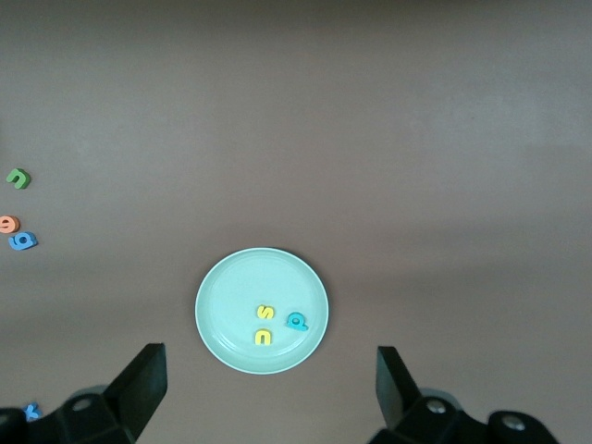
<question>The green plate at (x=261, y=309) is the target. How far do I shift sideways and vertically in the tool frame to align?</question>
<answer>1.7 inches left, 4.6 inches down</answer>
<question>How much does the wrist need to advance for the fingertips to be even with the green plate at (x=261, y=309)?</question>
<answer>14.8 inches</answer>
